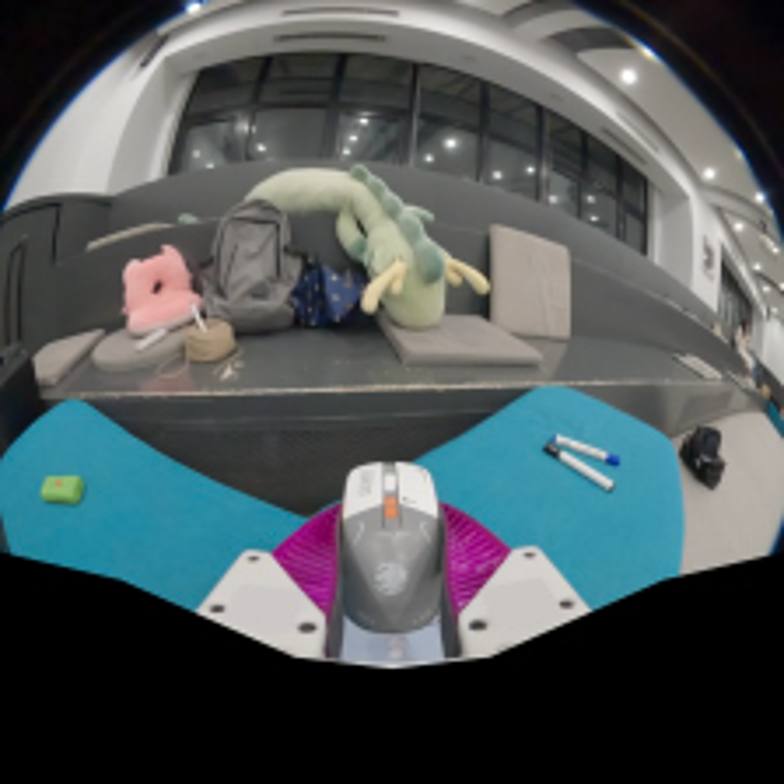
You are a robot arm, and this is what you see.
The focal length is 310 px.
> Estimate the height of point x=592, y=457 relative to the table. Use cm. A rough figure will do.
0 cm
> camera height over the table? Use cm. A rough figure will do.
27 cm
